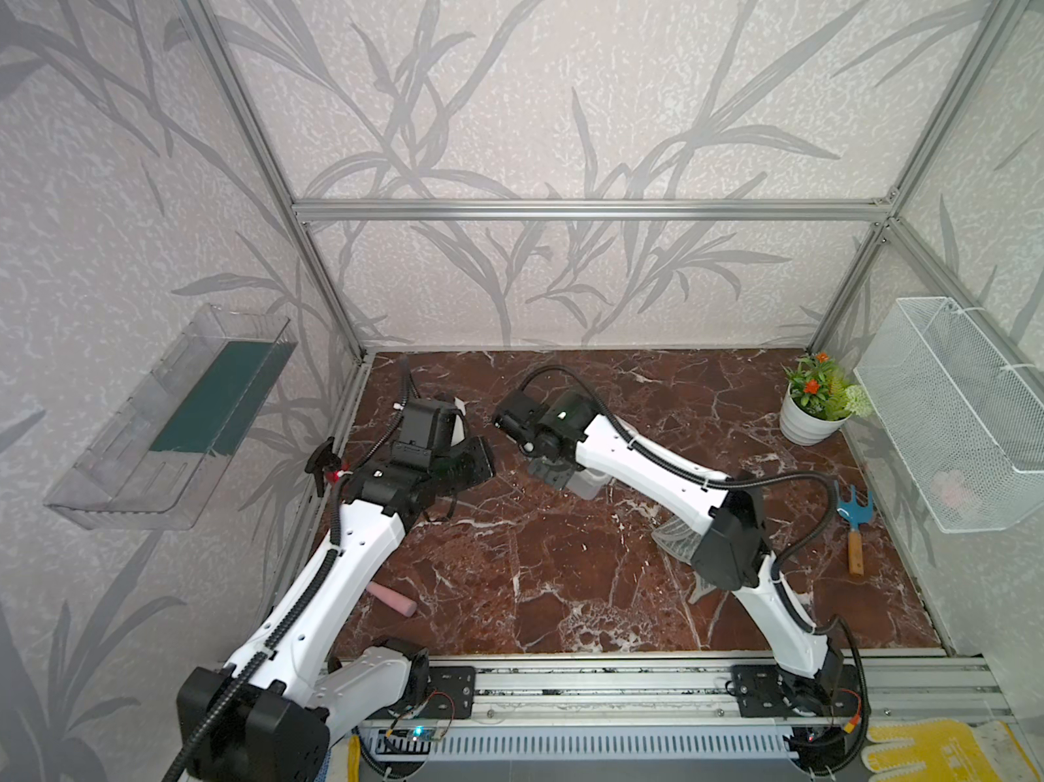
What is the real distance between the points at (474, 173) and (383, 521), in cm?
69.7
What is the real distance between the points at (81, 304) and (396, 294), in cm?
61.3
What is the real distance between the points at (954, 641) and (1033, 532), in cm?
27.1
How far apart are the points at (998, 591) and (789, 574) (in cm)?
29.8
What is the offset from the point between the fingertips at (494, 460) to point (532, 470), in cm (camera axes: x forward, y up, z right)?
-2.9, -1.2, 6.6
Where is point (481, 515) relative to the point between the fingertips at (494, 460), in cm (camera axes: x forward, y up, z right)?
15.4, -13.0, -4.8
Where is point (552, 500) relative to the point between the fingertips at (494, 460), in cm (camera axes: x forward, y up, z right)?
17.4, -10.5, 9.1
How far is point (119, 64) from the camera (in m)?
0.616
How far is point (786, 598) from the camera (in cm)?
60.7
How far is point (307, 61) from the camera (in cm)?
77.6
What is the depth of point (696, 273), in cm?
110.6
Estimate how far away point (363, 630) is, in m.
0.815
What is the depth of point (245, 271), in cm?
85.4
